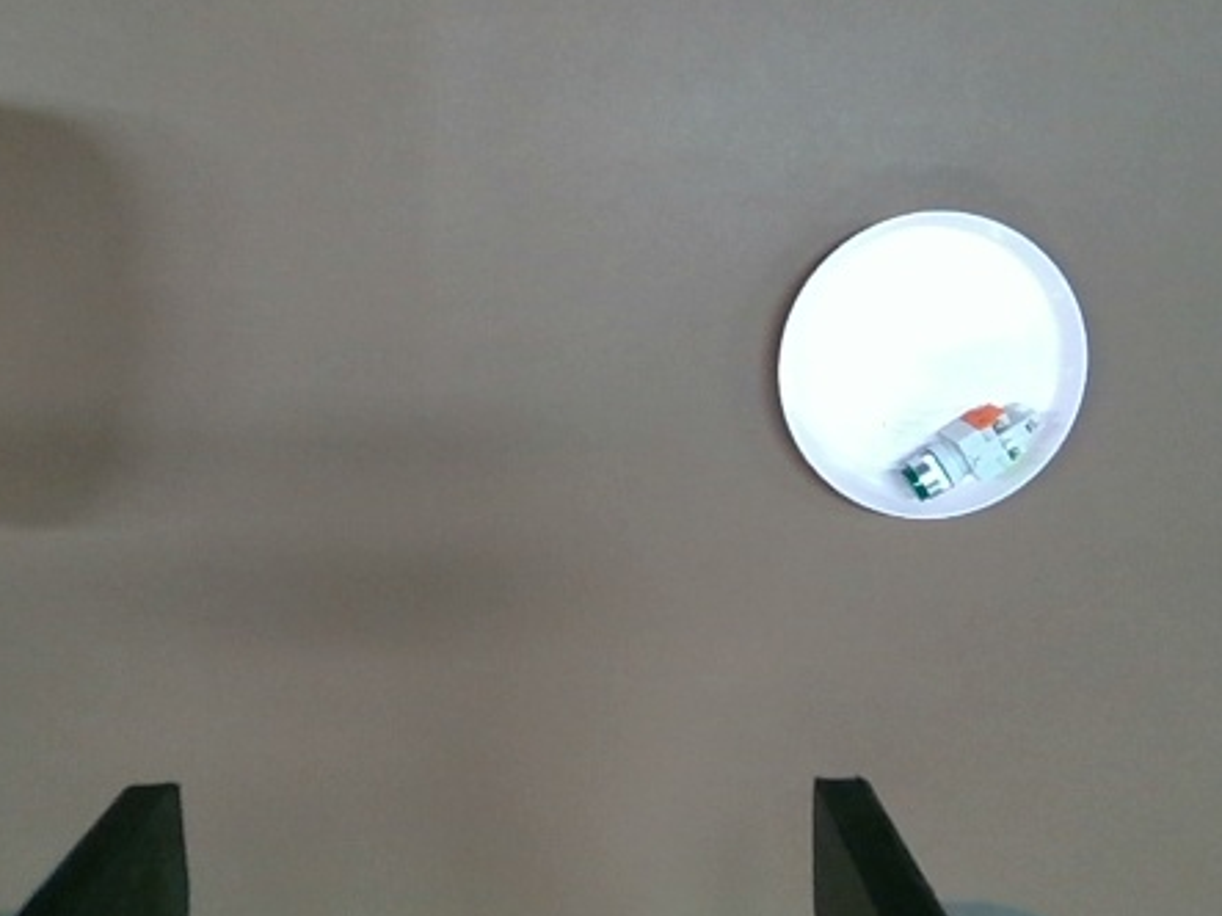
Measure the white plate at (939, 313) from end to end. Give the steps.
Physical size ≈ 18.4 cm
Edges: (779, 365), (1085, 365)
Apparent size = 1085 - 779 = 306 px
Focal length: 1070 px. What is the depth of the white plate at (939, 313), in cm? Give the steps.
Distance from the camera = focal length * physical size / apparent size = 1070 * 18.4 / 306 = 64.3 cm
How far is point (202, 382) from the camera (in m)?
0.659
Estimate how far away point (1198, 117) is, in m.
0.628
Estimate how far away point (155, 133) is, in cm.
63.6
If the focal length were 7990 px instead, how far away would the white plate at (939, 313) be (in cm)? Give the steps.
Distance from the camera = focal length * physical size / apparent size = 7990 * 18.4 / 306 = 480.4 cm
